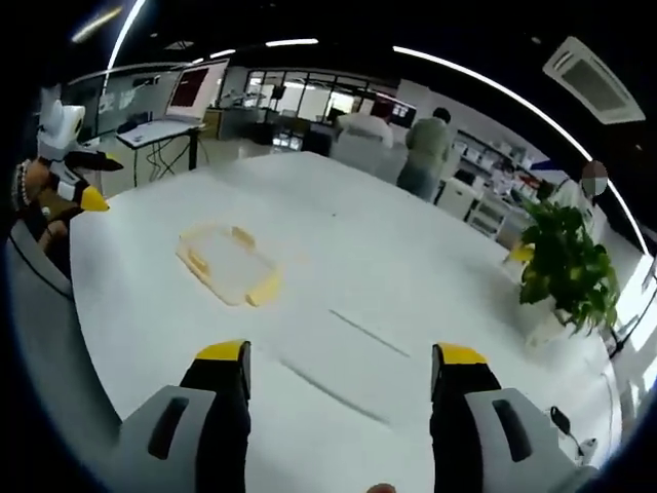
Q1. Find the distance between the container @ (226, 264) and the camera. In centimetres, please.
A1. Approx. 31.4 cm.

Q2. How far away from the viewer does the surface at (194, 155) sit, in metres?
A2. Approx. 0.709 m.

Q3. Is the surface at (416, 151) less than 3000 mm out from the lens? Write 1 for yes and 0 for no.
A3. 1

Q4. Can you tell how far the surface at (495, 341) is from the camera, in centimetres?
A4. Approx. 33.2 cm.

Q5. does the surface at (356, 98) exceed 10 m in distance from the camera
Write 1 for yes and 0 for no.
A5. 0

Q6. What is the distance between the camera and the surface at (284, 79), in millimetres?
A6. Approx. 4633 mm.

